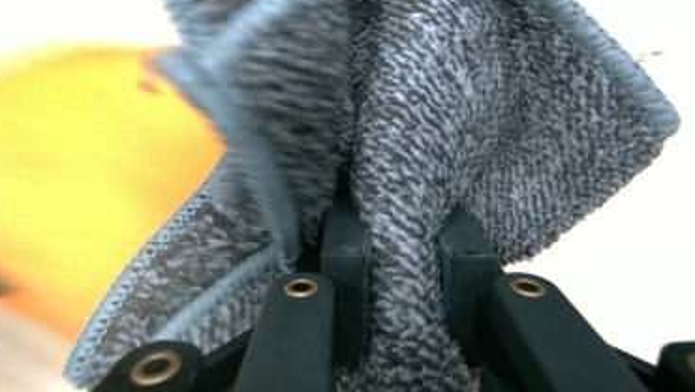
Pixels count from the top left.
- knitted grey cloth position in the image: (444, 132)
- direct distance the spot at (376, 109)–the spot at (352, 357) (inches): 2
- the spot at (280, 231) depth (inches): 4
